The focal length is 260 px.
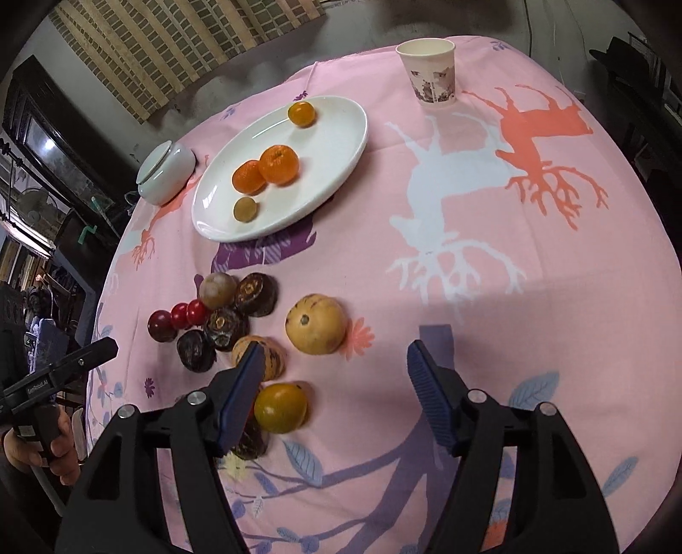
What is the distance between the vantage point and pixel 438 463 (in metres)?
0.138

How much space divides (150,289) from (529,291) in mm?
467

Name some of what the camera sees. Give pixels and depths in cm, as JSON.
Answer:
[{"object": "yellow-green fruit", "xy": [280, 407], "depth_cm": 16.4}, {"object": "small tan fruit", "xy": [245, 209], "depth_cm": 27.5}, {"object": "white oval plate", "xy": [341, 141], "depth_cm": 28.9}, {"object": "small yellow-orange fruit", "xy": [301, 113], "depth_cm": 31.3}, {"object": "lidded pale ceramic jar", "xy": [164, 171], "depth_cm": 38.0}, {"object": "paper cup", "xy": [429, 70], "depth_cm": 21.4}]

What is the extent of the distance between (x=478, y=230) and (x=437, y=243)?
3.7 cm

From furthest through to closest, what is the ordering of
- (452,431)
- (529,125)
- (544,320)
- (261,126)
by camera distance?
(261,126), (529,125), (544,320), (452,431)

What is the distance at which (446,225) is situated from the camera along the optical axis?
0.203m

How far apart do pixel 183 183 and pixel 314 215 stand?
0.338 m

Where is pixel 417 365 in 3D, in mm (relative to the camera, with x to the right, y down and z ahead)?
(34, 37, 104)

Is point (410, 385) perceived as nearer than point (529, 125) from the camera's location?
Yes

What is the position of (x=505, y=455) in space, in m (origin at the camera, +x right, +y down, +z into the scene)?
(0.114, 0.121, 0.121)

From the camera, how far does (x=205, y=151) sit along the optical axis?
431 mm

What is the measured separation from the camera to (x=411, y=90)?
0.292 m

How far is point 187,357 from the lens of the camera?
0.755 ft

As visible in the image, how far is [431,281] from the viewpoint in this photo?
0.628 feet

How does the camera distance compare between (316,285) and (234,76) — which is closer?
(316,285)

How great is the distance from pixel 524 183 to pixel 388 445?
0.243 metres

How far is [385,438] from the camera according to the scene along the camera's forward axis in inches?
6.25

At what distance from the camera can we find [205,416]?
68 mm
